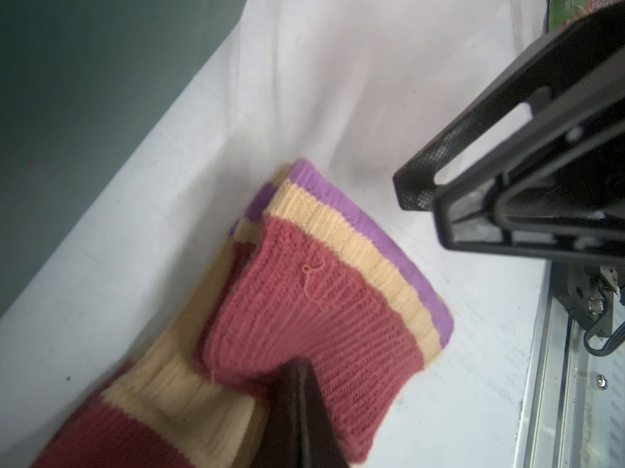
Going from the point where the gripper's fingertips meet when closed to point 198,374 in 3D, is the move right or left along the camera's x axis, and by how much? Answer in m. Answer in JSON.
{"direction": "left", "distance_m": 0.030}

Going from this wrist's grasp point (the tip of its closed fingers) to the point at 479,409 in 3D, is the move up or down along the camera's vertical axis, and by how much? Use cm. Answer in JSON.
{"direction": "down", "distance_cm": 4.3}

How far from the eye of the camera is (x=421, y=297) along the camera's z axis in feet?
0.329

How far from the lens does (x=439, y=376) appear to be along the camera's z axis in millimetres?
144

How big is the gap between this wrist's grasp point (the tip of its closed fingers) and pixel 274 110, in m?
0.105

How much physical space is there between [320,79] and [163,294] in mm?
118

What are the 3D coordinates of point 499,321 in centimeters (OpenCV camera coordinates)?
(11.8, 5.2, 17.5)

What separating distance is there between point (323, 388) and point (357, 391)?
0.012 meters

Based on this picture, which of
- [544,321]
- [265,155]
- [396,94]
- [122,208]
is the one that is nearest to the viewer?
[122,208]

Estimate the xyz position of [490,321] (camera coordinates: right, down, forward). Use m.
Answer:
(0.110, 0.051, 0.171)

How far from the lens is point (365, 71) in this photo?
0.150 meters

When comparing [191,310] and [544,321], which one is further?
[544,321]

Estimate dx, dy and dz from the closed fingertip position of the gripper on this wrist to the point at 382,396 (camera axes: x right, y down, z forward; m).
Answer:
(0.030, 0.005, 0.000)

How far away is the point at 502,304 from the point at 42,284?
231 mm

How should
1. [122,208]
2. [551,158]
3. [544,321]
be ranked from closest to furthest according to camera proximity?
1. [551,158]
2. [122,208]
3. [544,321]

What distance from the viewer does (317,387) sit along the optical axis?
80 mm

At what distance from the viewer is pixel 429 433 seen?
5.31 inches

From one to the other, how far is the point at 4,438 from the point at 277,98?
139 millimetres

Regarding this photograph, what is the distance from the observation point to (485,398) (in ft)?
0.518

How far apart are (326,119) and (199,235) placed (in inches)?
3.20

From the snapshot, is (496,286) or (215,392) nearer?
(215,392)

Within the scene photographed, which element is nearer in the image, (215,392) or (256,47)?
(215,392)

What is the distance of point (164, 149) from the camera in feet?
0.308

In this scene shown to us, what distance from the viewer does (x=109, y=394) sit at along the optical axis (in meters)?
0.075

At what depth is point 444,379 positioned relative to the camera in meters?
0.145

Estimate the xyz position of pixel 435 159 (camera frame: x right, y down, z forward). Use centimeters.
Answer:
(4.7, -2.7, 10.5)

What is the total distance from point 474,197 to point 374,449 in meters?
0.110
